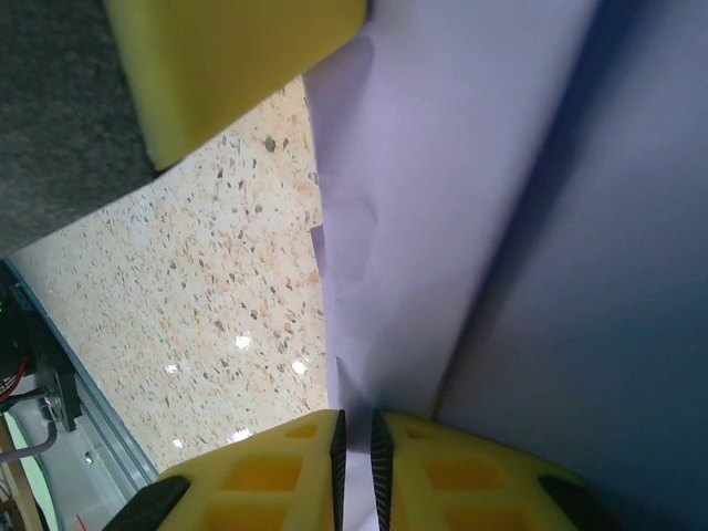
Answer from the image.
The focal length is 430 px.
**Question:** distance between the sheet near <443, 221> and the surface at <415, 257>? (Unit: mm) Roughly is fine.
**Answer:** ~8 millimetres.

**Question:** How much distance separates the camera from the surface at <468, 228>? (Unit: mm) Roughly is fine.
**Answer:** ~66 millimetres.

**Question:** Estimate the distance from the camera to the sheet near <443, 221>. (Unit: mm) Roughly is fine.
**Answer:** ~68 millimetres.

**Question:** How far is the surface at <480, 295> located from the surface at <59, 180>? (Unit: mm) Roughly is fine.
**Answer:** ~58 millimetres.

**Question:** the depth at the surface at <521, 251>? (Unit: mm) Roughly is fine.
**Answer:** ~62 millimetres.

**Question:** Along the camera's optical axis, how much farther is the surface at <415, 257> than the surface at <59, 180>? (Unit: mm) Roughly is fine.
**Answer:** ~27 millimetres.

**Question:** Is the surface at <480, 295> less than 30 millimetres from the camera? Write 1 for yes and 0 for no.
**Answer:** 0

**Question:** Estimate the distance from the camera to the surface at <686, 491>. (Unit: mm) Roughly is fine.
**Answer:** ~56 millimetres.

